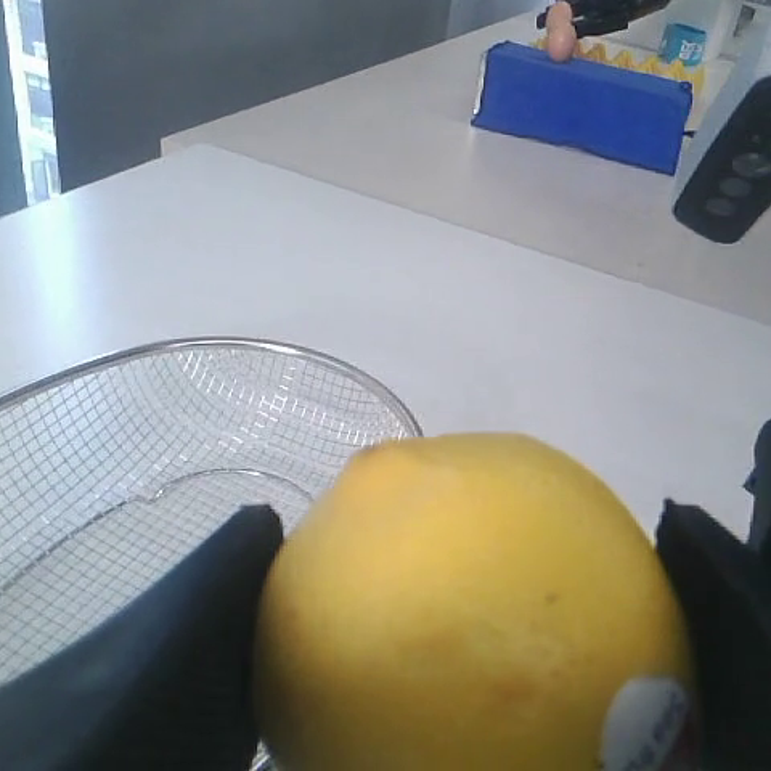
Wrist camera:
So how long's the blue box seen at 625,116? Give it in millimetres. 267 millimetres.
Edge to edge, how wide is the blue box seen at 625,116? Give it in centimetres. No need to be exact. 11 centimetres.
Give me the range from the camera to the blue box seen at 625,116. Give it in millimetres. 1008 millimetres.
